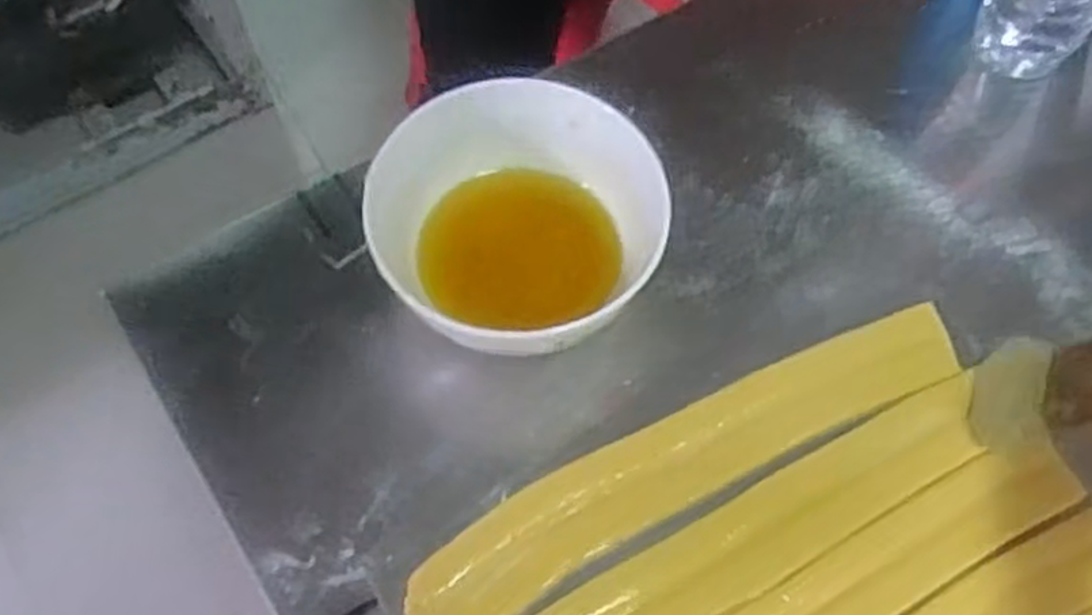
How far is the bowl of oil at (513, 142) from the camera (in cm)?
51.2
